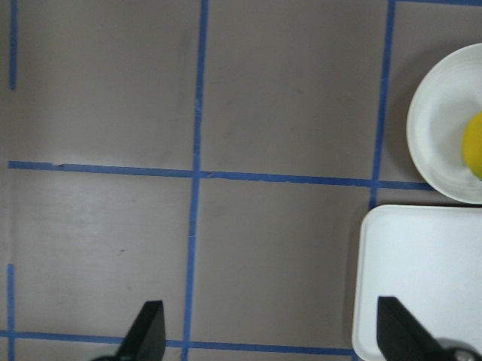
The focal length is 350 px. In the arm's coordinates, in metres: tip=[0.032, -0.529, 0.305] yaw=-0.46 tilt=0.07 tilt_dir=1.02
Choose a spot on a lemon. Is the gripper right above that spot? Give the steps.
Lemon: pixel (469, 154)
Where the gripper would land: (251, 214)
Error right in the image ≈ 0.278 m
Error up in the image ≈ 0.074 m
Image right, in the arm's axes = (cos(yaw), sin(yaw)) = (cos(-0.46), sin(-0.46)) = (0.896, -0.444)
Image up, in the arm's axes = (-sin(yaw), cos(yaw)) = (0.444, 0.896)
Move = error right * image right + error up * image up = 0.278 * (0.896, -0.444) + 0.074 * (0.444, 0.896) = (0.282, -0.057) m
New position = tip + move = (0.032, -0.529) + (0.282, -0.057) = (0.314, -0.586) m
Distance to move = sqrt(0.282^2 + (-0.057)^2) = 0.288 m
Lined up (within 0.02 m)? 0.288 >= 0.02, so no
